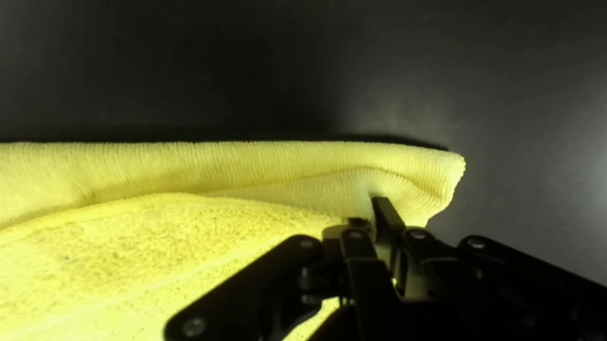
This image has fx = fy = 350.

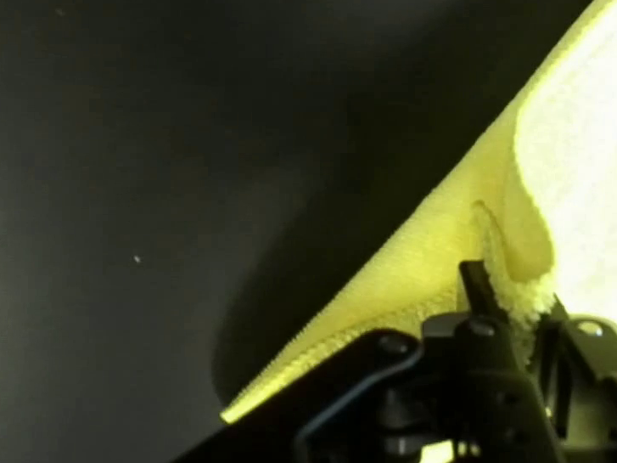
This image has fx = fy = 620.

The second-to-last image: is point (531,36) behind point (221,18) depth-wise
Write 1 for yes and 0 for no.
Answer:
1
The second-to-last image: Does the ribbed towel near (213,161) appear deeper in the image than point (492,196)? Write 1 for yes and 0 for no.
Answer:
0
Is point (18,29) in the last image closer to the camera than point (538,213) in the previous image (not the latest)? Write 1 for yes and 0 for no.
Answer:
1
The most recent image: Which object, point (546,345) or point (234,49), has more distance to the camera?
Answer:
point (234,49)
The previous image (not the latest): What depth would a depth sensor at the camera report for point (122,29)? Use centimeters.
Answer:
14.0
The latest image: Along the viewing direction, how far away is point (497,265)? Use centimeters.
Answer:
15.5
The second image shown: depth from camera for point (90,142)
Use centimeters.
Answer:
19.5
